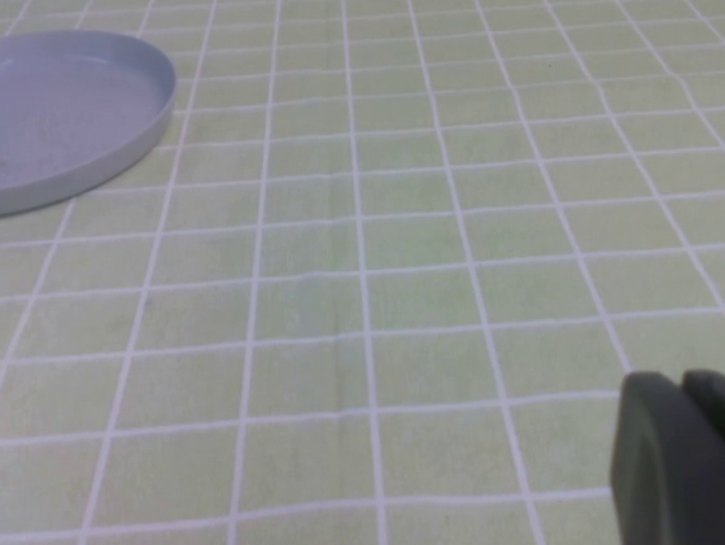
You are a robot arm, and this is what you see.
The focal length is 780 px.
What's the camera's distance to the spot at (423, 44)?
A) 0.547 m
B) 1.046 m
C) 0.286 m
A
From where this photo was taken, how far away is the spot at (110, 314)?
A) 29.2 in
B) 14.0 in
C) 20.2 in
B
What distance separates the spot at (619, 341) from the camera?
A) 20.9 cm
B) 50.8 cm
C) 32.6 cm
C
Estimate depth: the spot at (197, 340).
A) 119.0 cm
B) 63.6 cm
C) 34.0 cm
C
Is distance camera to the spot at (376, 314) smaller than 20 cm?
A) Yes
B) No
B
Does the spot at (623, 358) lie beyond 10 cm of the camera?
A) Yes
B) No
A
